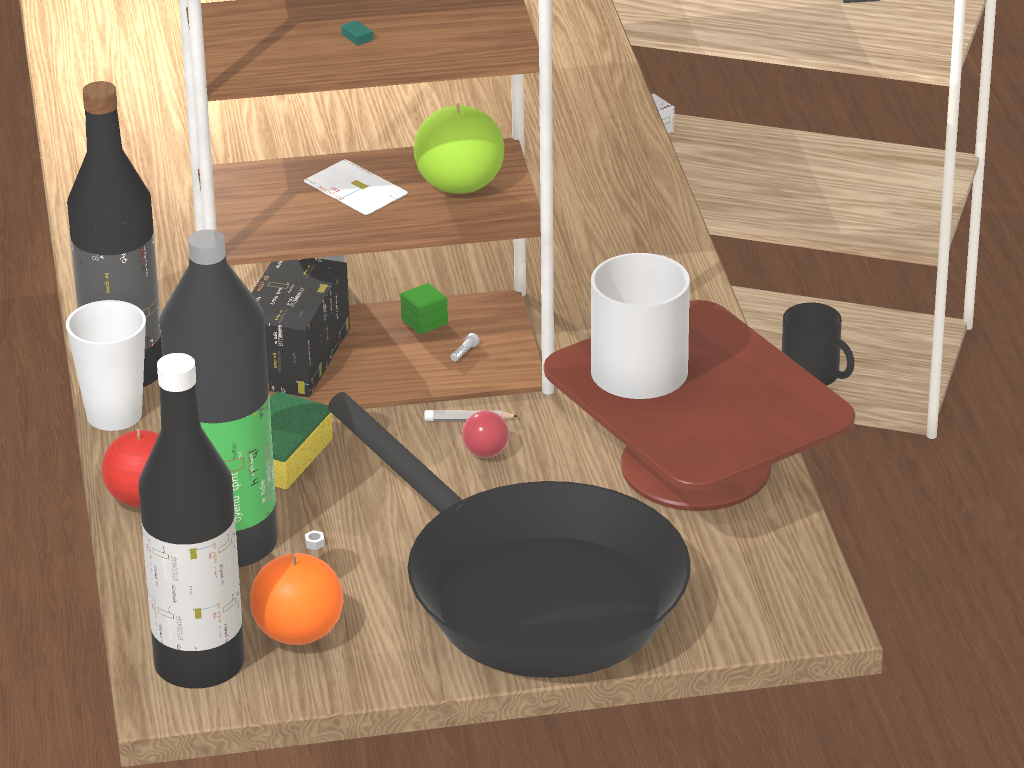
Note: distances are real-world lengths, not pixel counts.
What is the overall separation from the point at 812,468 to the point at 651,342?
1.466 meters

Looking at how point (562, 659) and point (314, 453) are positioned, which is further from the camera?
point (314, 453)

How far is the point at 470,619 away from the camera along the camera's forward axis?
305.7 cm

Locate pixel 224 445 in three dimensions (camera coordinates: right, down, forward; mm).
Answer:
(-243, 52, 3051)

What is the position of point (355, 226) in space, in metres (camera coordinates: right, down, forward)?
(-0.141, -0.142, 3.253)

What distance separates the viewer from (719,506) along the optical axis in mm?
3184

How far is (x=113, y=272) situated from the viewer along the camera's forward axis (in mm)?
3276

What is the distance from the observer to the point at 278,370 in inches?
130.73

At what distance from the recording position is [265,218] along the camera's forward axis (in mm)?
3266

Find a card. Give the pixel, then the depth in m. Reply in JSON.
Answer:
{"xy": [355, 187], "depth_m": 3.307}

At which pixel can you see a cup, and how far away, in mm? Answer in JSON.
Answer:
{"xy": [109, 361], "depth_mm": 3245}

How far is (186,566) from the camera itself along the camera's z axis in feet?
9.578

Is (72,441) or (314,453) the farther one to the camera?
(72,441)

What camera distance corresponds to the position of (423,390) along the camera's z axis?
333.6 centimetres

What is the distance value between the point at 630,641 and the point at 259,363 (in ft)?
1.280

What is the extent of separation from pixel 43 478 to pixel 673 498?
157.9 cm

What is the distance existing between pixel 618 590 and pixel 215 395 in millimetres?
385

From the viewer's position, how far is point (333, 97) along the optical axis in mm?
3793

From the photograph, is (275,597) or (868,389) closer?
(275,597)
